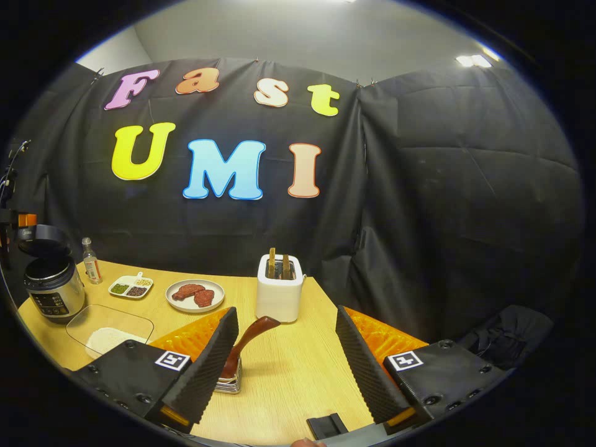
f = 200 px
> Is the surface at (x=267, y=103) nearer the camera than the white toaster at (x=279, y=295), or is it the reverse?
The white toaster at (x=279, y=295)
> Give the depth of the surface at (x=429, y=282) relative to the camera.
67.6 cm
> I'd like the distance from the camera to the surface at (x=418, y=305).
69.3 cm
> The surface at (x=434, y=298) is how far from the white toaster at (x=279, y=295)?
65.3 cm
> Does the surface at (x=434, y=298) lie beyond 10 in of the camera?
Yep
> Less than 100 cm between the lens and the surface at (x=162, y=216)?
Yep
